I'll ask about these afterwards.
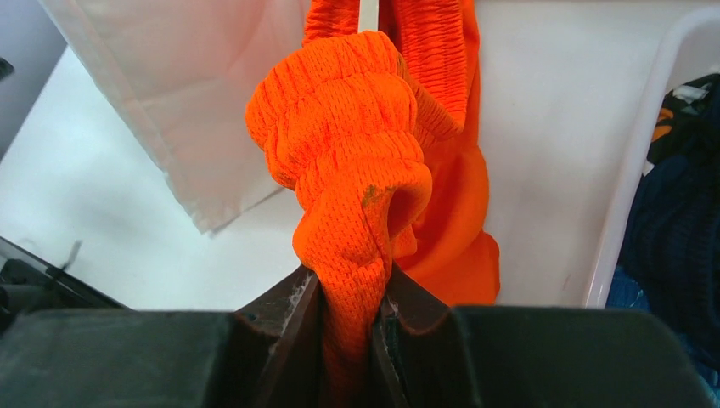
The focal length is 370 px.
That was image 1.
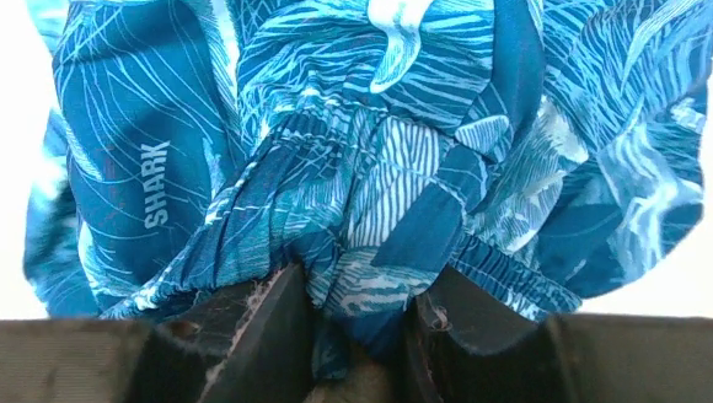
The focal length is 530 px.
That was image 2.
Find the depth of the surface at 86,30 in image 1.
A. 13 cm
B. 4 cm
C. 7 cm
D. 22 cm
D.

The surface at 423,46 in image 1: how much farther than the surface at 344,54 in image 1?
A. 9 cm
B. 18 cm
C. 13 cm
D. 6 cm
D.

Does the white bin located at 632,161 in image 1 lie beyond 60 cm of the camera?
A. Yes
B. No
B.

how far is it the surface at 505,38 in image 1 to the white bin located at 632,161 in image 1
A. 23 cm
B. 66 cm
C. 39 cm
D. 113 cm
A.

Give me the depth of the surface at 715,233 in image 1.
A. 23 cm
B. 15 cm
A.

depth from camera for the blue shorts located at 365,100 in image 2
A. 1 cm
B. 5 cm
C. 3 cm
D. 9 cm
D.

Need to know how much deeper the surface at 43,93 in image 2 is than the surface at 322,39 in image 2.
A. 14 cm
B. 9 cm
A.

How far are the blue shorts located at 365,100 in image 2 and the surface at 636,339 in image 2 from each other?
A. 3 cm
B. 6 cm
B.

